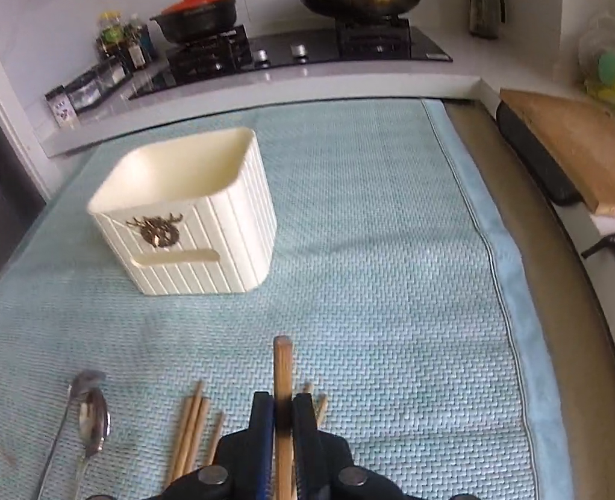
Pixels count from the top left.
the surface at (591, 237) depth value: 31 centimeters.
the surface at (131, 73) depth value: 101 centimeters.
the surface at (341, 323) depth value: 34 centimeters.
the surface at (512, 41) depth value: 81 centimeters.
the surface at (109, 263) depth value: 45 centimeters.
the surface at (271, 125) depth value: 65 centimeters.
